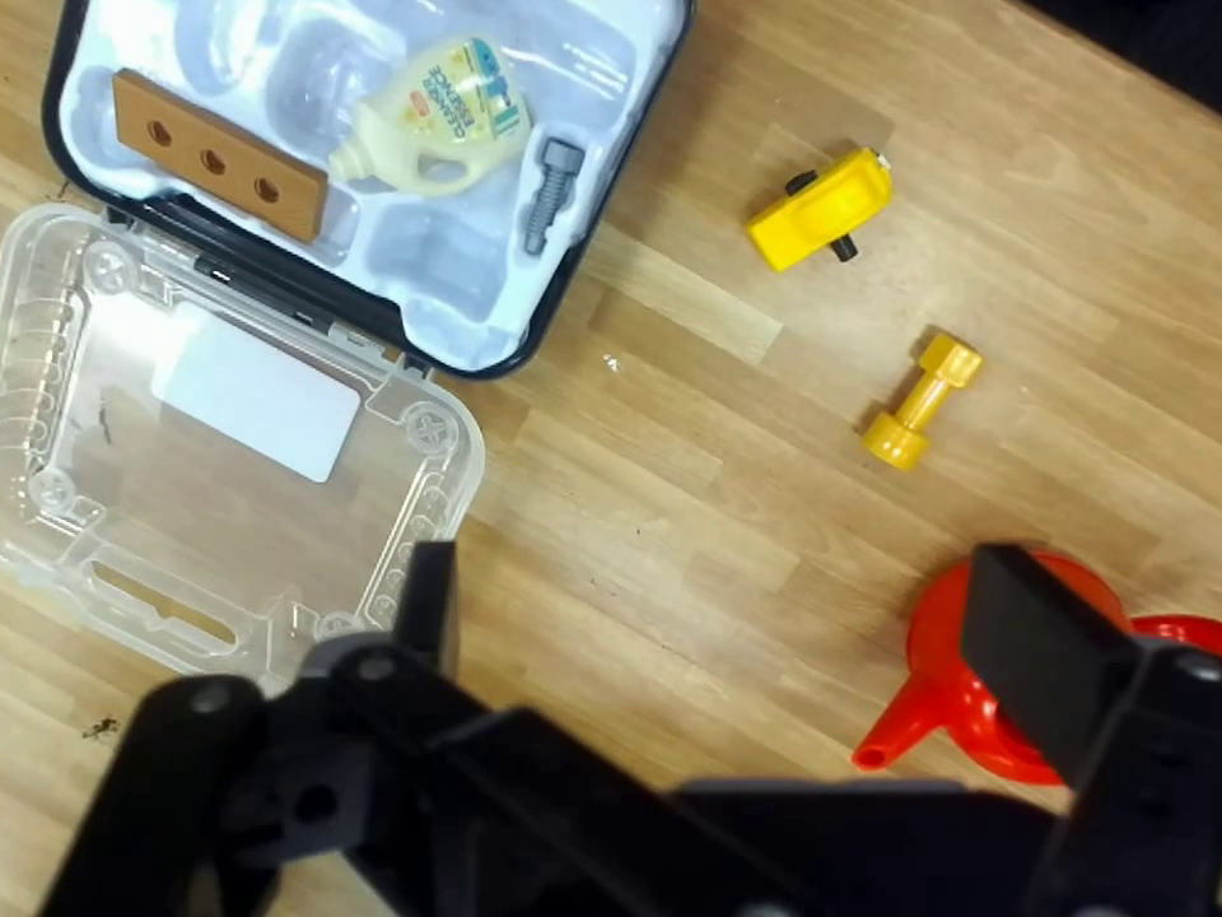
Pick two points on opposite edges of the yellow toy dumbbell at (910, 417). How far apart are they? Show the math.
Physical size ≈ 6.8 cm
Edges: (883, 459), (960, 343)
Apparent size = sqrt((960 - 883)^2 + (459 - 343)^2) = 139 px
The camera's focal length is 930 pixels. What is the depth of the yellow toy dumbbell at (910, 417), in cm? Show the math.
Distance = focal length * physical size / apparent size = 930 * 6.8 / 139 = 45.5 cm
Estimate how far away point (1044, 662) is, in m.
0.14
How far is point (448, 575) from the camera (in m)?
0.14
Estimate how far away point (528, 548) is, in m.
0.57
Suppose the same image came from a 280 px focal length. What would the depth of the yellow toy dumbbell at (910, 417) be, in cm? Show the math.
Distance = focal length * physical size / apparent size = 280 * 6.8 / 139 = 13.7 cm
